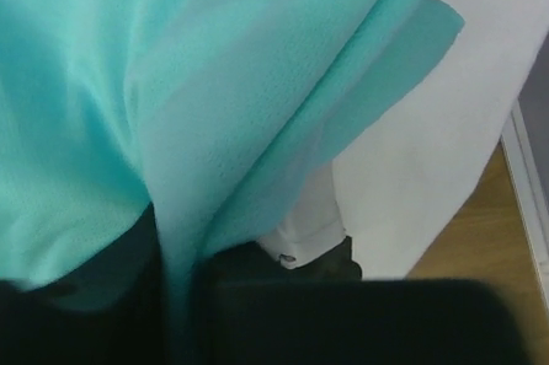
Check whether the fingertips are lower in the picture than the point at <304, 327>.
no
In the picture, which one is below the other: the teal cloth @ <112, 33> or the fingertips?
the fingertips
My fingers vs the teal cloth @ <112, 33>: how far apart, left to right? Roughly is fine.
left: 3 centimeters
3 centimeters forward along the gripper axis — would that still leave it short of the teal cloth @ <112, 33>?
yes
